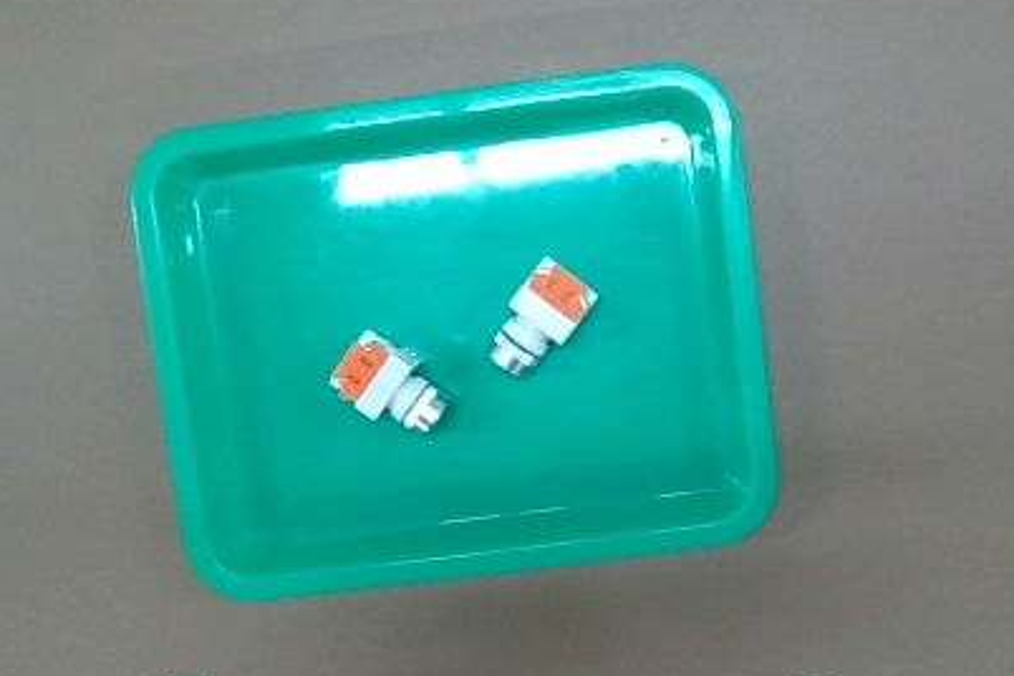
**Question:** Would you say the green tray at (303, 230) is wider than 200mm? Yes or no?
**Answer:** yes

